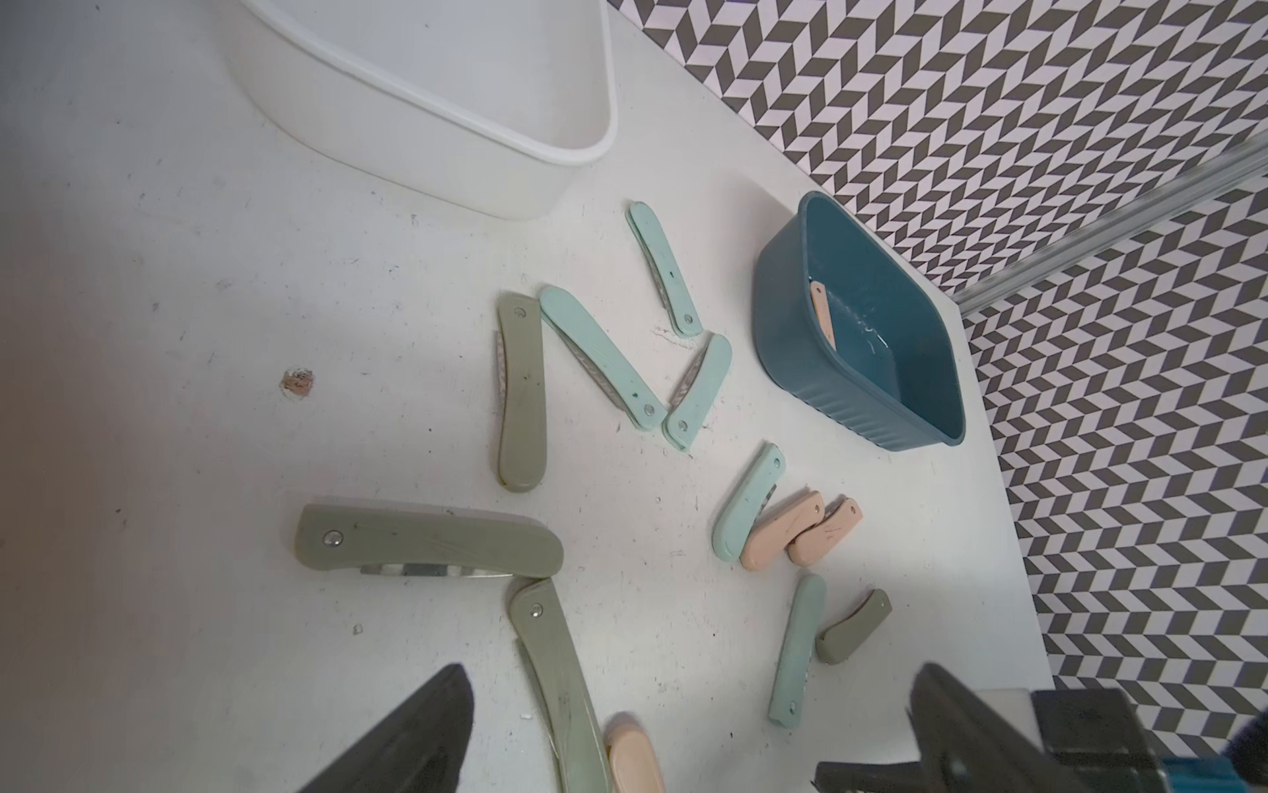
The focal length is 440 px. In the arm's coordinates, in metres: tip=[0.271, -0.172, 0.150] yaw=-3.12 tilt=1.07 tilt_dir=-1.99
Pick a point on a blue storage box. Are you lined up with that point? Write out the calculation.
Blue storage box: at (821, 254)
Going straight down, the gripper lands at: (481, 662)
Gap right in the image ≈ 0.243 m
Gap up in the image ≈ 0.326 m
Image right, in the arm's axes = (cos(yaw), sin(yaw)) = (cos(-3.12), sin(-3.12)) = (-1.000, -0.022)
Image up, in the arm's axes = (-sin(yaw), cos(yaw)) = (0.022, -1.000)
Move = gap right × image right + gap up × image up = 0.243 × (-1.000, -0.022) + 0.326 × (0.022, -1.000) = (-0.236, -0.331) m
Target = tip + move = (0.271, -0.172) + (-0.236, -0.331) = (0.035, -0.503) m
Distance to move = √((-0.236)² + (-0.331)²) = 0.407 m
Lined up (within 0.02 m)? 0.407 ≥ 0.02, so no
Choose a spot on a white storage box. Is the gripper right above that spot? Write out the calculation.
White storage box: at (517, 97)
Going straight down, the gripper lands at: (481, 662)
Gap right in the image ≈ -0.038 m, ignoring height (the point only appears right of the landing spot because of the viewpoint)
Gap up in the image ≈ 0.309 m
Image right, in the arm's axes = (cos(yaw), sin(yaw)) = (cos(-3.12), sin(-3.12)) = (-1.000, -0.022)
Image up, in the arm's axes = (-sin(yaw), cos(yaw)) = (0.022, -1.000)
Move = gap right × image right + gap up × image up = -0.038 × (-1.000, -0.022) + 0.309 × (0.022, -1.000) = (0.045, -0.308) m
Target = tip + move = (0.271, -0.172) + (0.045, -0.308) = (0.316, -0.480) m
Distance to move = √(0.045² + (-0.308)²) = 0.311 m
Lined up (within 0.02 m)? 0.311 ≥ 0.02, so no
